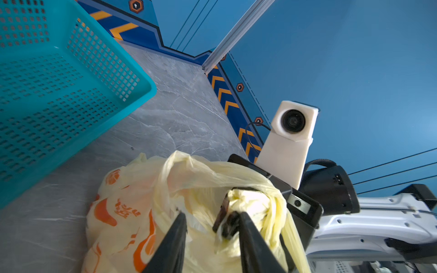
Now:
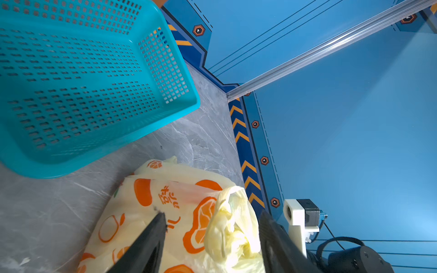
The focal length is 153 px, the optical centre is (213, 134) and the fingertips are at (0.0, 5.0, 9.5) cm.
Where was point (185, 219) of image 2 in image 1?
[143, 227]
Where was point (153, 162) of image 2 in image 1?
[111, 174]
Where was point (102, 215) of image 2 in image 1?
[87, 239]
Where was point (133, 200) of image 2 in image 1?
[101, 223]
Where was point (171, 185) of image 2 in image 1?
[122, 196]
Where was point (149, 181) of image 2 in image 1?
[105, 200]
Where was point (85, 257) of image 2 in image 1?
out of view
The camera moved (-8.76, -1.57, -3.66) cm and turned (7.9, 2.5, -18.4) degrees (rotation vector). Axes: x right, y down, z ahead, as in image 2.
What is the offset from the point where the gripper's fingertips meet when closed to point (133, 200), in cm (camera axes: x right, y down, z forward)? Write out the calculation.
Match in image 1: (101, 223)
Lens distortion: small
Without the rotation = (101, 223) rotated by (-7.9, -2.5, 18.4) degrees = (52, 210)
Disparity in x = 52 − 133 = -81 px
Pixels from centre = 52 − 213 = -161 px
Depth = (focal length × move right − pixels from centre × move ahead) ÷ disparity = (153 × (-8.76) − (-161) × (-3.66)) ÷ (-81) = (-1340.28 − 589.26) ÷ (-81) = -1929.54 ÷ (-81) = 23.8 cm
Right of the camera ≈ -12.5 cm
Down from the camera ≈ 9.6 cm
From the fingertips = (right, down, depth) − fingertips = (-12.5, 9.6, 23.8) − (0.0, 5.0, 9.5) = (-12.5, 4.6, 14.3) cm
Between the fingers? no
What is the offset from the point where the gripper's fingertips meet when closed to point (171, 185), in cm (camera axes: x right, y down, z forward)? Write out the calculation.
Match in image 1: (122, 196)
Lens distortion: small
Without the rotation = (122, 196) rotated by (-7.9, -2.5, 18.4) degrees = (87, 187)
Disparity in x = 87 − 171 = -84 px
Pixels from centre = 87 − 213 = -126 px
Depth = (focal length × move right − pixels from centre × move ahead) ÷ disparity = (153 × (-8.76) − (-126) × (-3.66)) ÷ (-84) = (-1340.28 − 461.16) ÷ (-84) = -1801.44 ÷ (-84) = 21.4 cm
Right of the camera ≈ -5.9 cm
Down from the camera ≈ 6.8 cm
From the fingertips = (right, down, depth) − fingertips = (-5.9, 6.8, 21.4) − (0.0, 5.0, 9.5) = (-5.9, 1.8, 11.9) cm
Between the fingers? no
